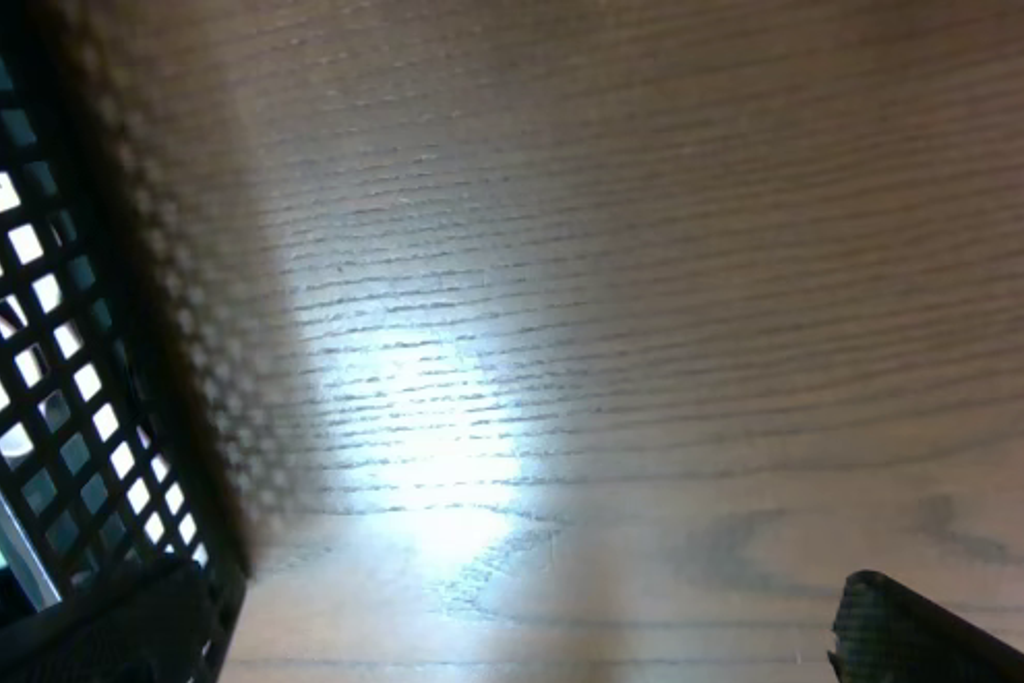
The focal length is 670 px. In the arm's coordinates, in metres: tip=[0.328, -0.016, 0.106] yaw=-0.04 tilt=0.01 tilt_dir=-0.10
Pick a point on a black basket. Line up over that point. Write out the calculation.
Black basket: at (5, 303)
Going straight down, the gripper lands at: (513, 320)
Gap right in the image ≈ -0.115 m
Gap up in the image ≈ 0.020 m
Image right, in the arm's axes = (cos(yaw), sin(yaw)) = (cos(-0.04), sin(-0.04)) = (0.999, -0.040)
Image up, in the arm's axes = (-sin(yaw), cos(yaw)) = (0.040, 0.999)
Move = gap right × image right + gap up × image up = -0.115 × (0.999, -0.040) + 0.020 × (0.040, 0.999) = (-0.114, 0.025) m
Target = tip + move = (0.328, -0.016) + (-0.114, 0.025) = (0.214, 0.009) m
Distance to move = √((-0.114)² + 0.025²) = 0.117 m
Lined up before moving (within 0.02 m)? 0.117 ≥ 0.02, so no
